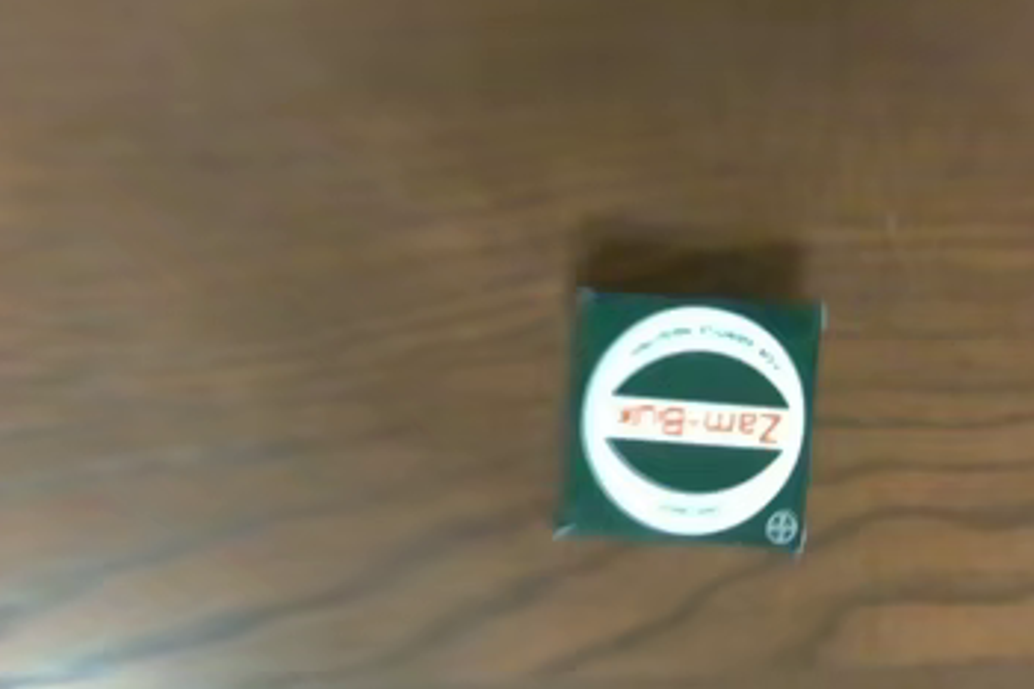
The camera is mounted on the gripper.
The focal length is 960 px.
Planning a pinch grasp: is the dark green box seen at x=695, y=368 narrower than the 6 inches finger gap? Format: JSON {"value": true}
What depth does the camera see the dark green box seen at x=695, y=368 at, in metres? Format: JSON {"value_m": 0.235}
